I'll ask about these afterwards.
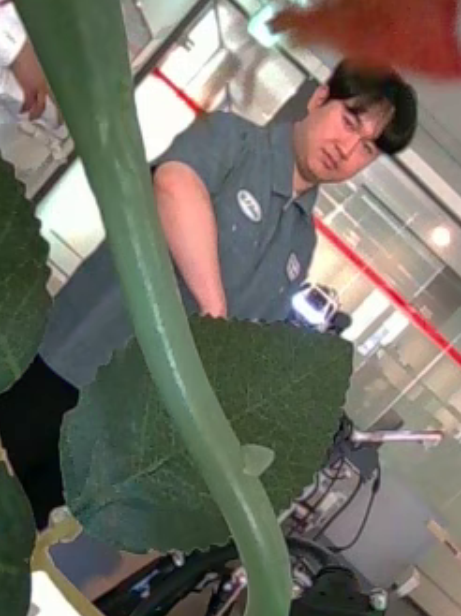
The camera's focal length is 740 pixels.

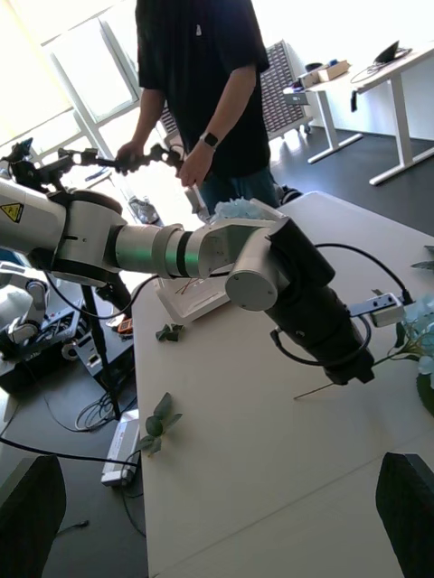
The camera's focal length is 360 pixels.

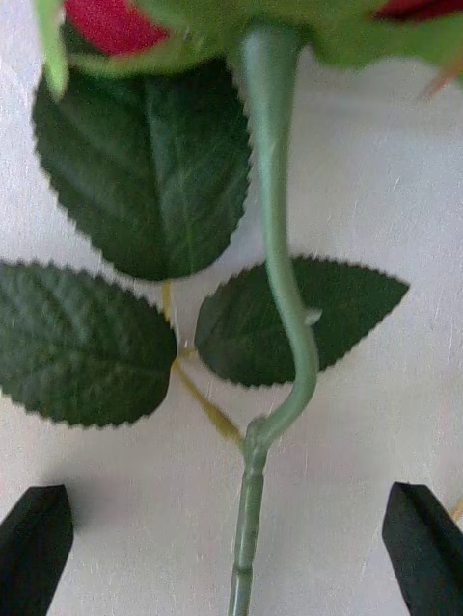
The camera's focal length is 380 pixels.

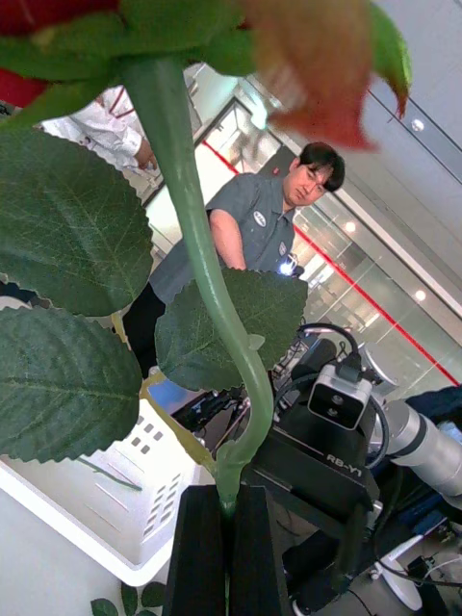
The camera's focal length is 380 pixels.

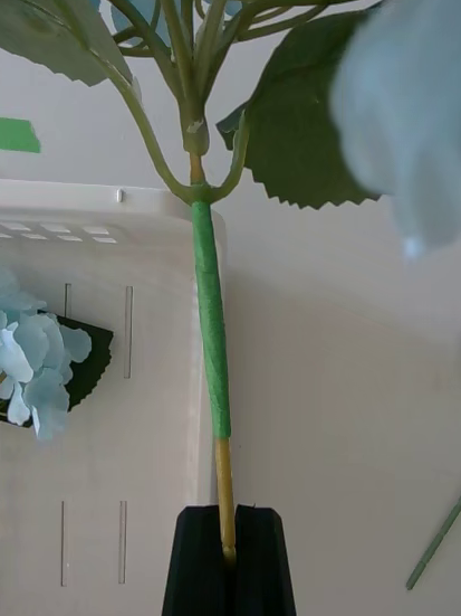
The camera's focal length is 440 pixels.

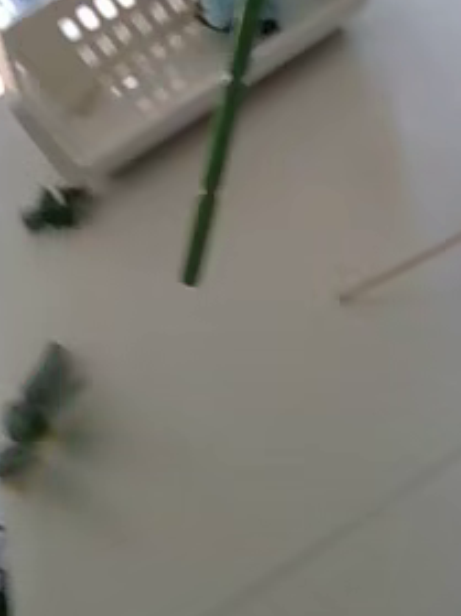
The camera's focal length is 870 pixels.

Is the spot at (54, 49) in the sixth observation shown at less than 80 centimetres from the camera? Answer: no
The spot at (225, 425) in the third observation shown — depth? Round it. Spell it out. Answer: ten centimetres
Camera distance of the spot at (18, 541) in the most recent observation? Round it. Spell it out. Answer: sixty-three centimetres
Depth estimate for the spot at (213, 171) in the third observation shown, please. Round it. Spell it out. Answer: eight centimetres
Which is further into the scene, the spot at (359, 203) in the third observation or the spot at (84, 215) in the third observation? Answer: the spot at (359, 203) in the third observation
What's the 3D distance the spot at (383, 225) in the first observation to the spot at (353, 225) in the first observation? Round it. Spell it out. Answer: eighteen centimetres
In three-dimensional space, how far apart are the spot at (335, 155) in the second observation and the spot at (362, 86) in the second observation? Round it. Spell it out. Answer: one hundred twenty-five centimetres
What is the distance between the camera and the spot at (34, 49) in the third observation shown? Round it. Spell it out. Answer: eight centimetres
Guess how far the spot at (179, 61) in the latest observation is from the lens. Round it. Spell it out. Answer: ninety-nine centimetres
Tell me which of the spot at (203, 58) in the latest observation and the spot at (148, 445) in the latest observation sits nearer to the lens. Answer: the spot at (148, 445) in the latest observation
